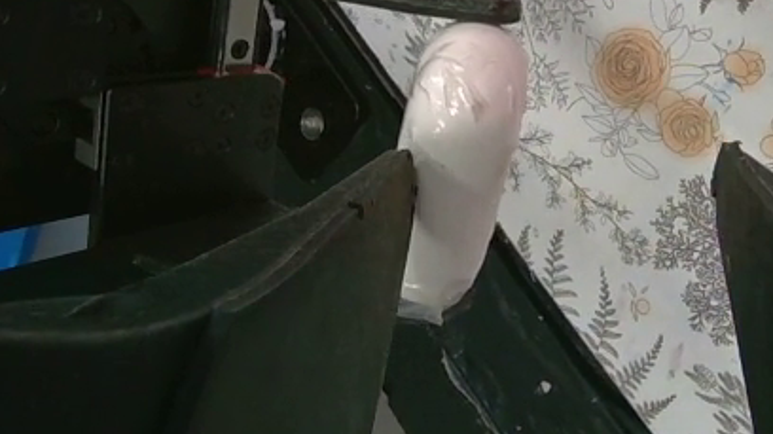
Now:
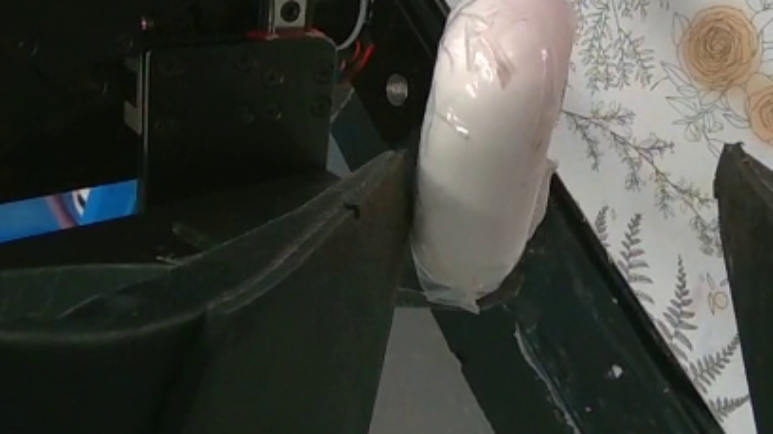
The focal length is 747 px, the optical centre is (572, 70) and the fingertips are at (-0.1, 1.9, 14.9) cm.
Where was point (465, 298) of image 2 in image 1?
[431, 311]
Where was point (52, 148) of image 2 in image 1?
[1, 186]
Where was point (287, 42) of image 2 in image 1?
[236, 79]
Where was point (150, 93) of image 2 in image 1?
[109, 130]
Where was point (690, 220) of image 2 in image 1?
[610, 232]
